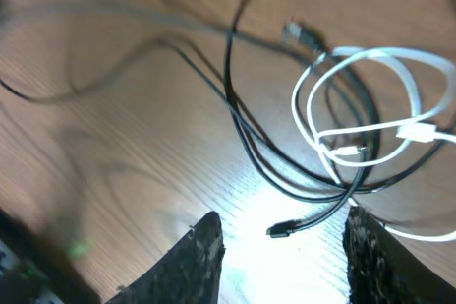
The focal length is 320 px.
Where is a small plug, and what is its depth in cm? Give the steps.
Position in the image: (281, 229)
Endpoints: (266, 233), (296, 226)
Apparent span = √((296 - 266)² + (233 - 226)²) = 31 px
Real span ≈ 3.2 cm
Distance = focal length × real span / apparent span = 320 × 3.2 / 31 = 33.0 cm
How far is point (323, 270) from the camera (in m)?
0.302
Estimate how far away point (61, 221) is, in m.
0.437
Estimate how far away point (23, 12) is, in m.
0.452
